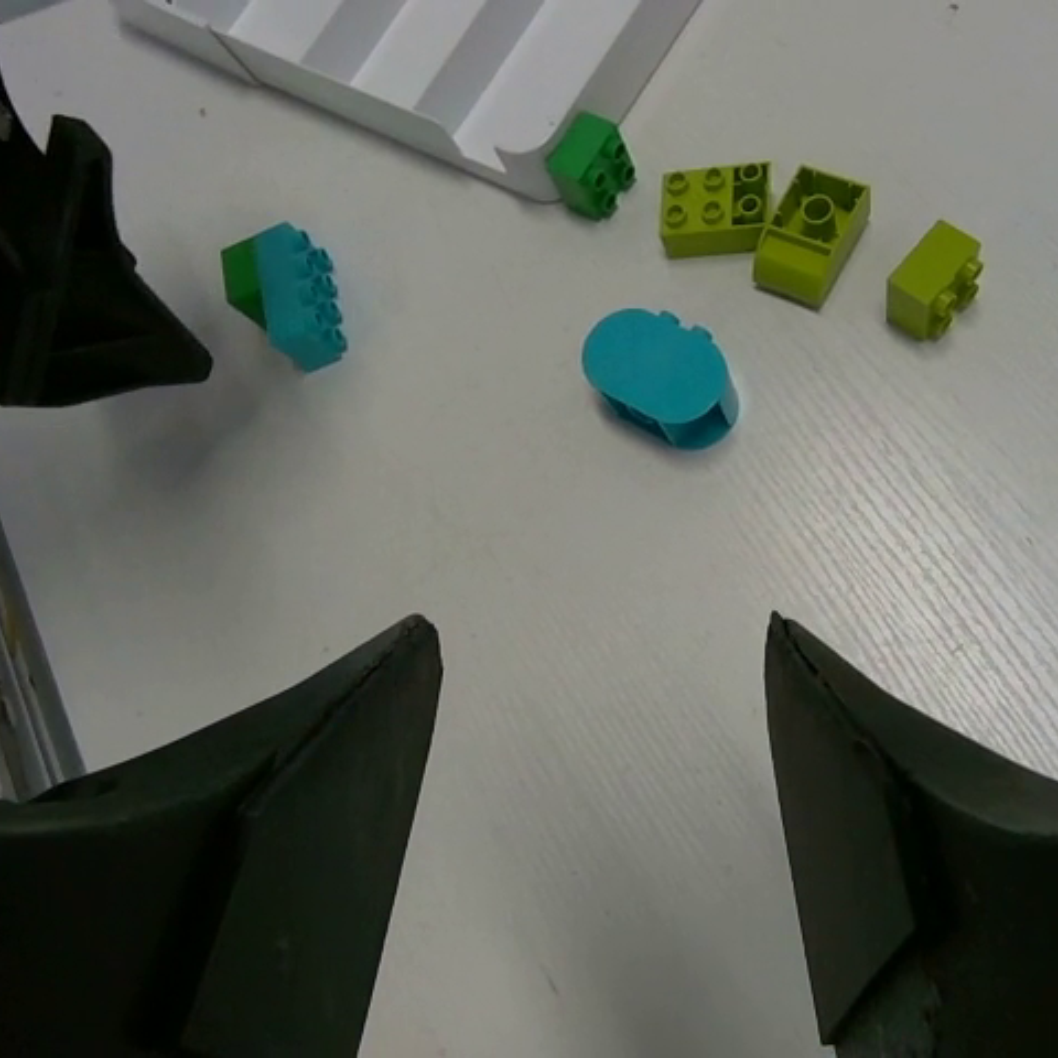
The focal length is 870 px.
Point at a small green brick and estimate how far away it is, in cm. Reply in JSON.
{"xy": [713, 208], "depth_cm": 36.9}
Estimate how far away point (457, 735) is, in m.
0.360
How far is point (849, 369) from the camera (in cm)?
35.4
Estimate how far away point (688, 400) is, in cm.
33.6
